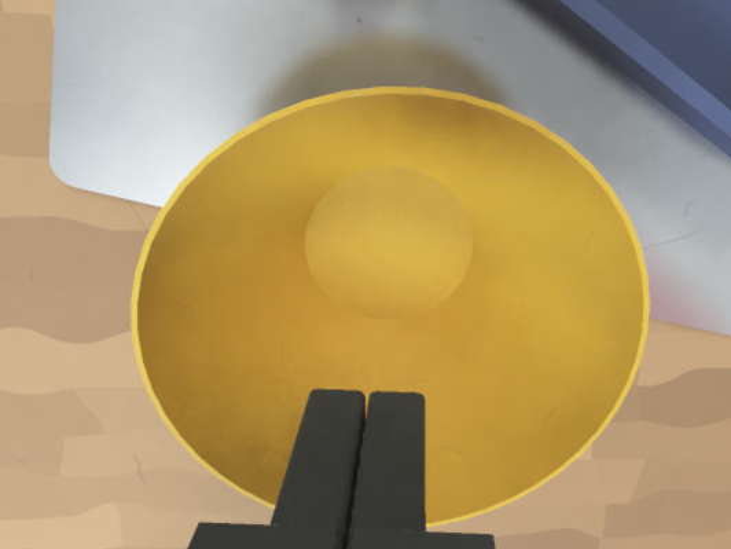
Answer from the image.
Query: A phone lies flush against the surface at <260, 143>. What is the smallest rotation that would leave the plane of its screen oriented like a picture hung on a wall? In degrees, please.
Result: Roughly 23 deg.
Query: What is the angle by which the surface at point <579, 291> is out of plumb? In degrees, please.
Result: Roughly 27 deg.
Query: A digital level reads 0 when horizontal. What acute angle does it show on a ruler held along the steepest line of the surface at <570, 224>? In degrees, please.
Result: Roughly 63 deg.
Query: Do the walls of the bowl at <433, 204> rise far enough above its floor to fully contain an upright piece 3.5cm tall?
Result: Yes.
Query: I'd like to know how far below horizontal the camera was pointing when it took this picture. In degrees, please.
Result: Roughly 63 deg.
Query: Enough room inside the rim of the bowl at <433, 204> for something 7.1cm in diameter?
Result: Yes.
